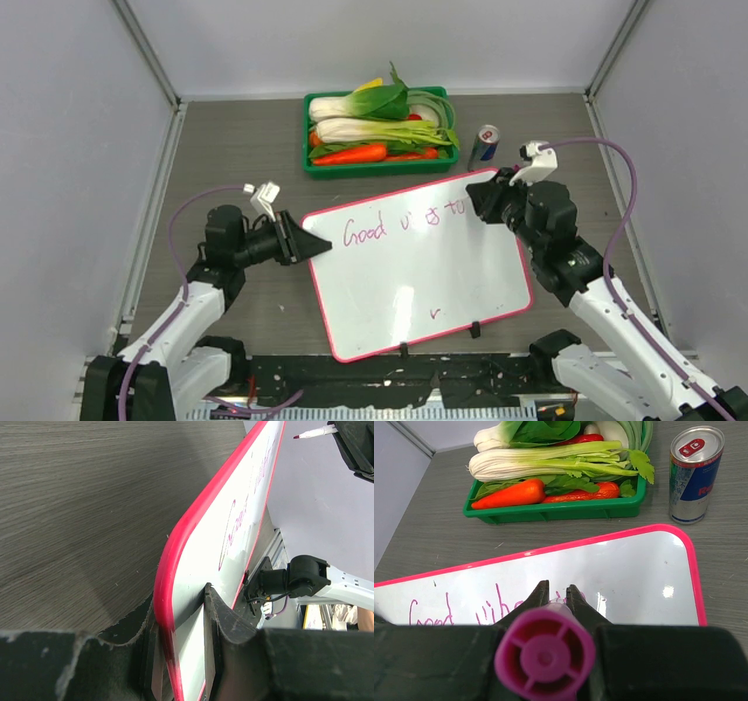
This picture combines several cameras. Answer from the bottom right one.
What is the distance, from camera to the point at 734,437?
374mm

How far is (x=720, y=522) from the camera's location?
33.3cm

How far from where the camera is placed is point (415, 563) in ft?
1.92

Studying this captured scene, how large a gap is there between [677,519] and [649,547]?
208 mm

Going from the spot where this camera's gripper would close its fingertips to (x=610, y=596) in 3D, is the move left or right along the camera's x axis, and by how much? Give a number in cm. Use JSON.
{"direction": "right", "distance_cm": 4.3}

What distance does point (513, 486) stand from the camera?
41.8 cm

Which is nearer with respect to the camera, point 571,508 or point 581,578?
point 581,578

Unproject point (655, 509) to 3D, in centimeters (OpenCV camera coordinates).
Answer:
(15.7, -8.7, 38.2)

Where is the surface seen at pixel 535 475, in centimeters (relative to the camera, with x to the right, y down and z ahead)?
(-4.9, -16.3, 43.4)

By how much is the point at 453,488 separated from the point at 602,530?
0.48m

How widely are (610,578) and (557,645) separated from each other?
14.9cm

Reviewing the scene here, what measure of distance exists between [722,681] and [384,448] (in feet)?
3.12

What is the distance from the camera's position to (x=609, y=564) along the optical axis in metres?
0.19

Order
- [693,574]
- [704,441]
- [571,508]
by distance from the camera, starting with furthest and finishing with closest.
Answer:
[571,508]
[704,441]
[693,574]

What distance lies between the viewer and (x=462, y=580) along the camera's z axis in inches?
9.85

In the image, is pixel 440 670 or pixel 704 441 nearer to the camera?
pixel 440 670

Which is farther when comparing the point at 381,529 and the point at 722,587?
the point at 381,529

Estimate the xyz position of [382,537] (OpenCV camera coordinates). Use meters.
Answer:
(-0.562, -0.072, 0.708)

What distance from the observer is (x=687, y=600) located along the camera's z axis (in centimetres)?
16.5

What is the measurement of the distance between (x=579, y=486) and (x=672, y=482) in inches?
5.68

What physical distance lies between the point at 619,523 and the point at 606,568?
0.23 meters

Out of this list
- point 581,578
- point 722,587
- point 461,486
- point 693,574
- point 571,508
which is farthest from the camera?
point 461,486

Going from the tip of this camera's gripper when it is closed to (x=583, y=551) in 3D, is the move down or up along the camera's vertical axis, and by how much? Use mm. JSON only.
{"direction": "up", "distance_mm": 26}

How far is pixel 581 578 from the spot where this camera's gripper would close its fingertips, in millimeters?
53

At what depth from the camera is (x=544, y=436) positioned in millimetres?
358

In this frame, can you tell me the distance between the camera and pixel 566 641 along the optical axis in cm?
4.6

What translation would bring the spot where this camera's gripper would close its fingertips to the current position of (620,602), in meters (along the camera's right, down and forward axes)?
(0.050, 0.016, 0.036)
